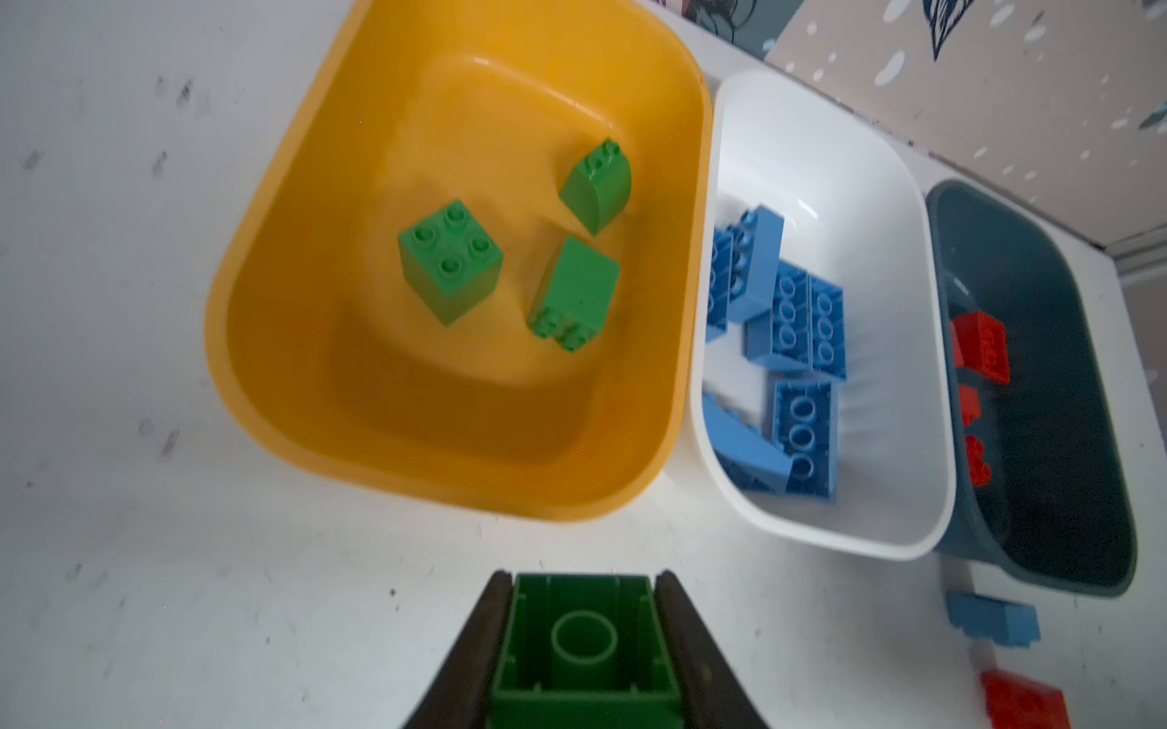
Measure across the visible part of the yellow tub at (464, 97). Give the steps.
Real size: about 16.8 cm
Opposite edges: (245, 215), (697, 274)
Size in the image = sqrt((697 - 245)^2 + (274 - 215)^2) = 456 px
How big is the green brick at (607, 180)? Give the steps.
Real size: about 4.0 cm
Opposite edges: (572, 211), (628, 163)
Size in the image = sqrt((628 - 572)^2 + (211 - 163)^2) = 74 px
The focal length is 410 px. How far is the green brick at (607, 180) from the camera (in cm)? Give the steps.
Distance = focal length * real size / size in the image = 410 * 4.0 / 74 = 22.2 cm
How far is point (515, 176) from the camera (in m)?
0.239
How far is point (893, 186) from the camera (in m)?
0.275
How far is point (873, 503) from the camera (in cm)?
23.3
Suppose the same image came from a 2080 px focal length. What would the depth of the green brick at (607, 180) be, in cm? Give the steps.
Distance = focal length * real size / size in the image = 2080 * 4.0 / 74 = 112.4 cm
